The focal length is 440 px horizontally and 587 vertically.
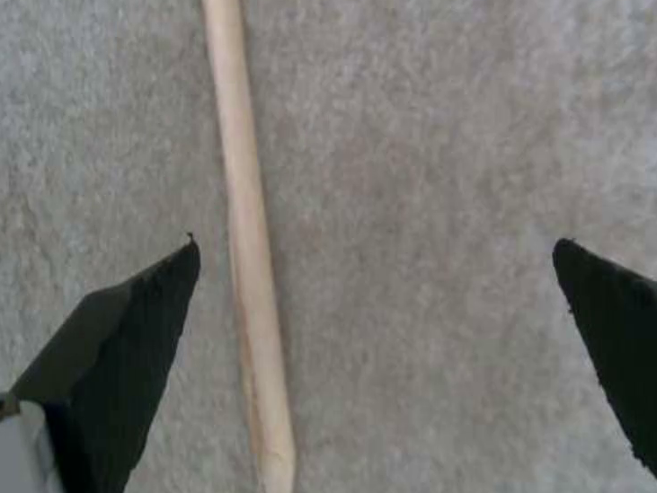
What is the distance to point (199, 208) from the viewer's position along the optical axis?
193 mm

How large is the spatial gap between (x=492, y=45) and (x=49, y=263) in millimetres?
209

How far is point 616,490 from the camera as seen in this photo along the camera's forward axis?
8.25 inches

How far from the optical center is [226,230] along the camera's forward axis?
0.19 metres

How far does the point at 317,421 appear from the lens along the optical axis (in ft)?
0.65

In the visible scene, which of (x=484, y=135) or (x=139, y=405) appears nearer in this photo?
(x=139, y=405)

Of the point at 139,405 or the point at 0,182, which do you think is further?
the point at 0,182

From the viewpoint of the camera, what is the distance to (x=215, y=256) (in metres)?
0.19

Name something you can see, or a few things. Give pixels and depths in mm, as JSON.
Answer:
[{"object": "stick", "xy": [249, 232], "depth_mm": 191}]

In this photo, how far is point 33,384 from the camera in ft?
0.24

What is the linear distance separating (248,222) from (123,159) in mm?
57

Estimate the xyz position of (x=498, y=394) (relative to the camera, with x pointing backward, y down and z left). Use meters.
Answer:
(-0.204, 0.053, -0.081)

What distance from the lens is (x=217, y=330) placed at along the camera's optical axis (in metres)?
0.20

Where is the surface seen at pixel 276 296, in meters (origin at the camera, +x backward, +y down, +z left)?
(-0.194, 0.017, 0.023)

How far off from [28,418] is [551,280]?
0.664ft

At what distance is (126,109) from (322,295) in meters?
0.10

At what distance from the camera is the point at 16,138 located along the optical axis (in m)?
0.19
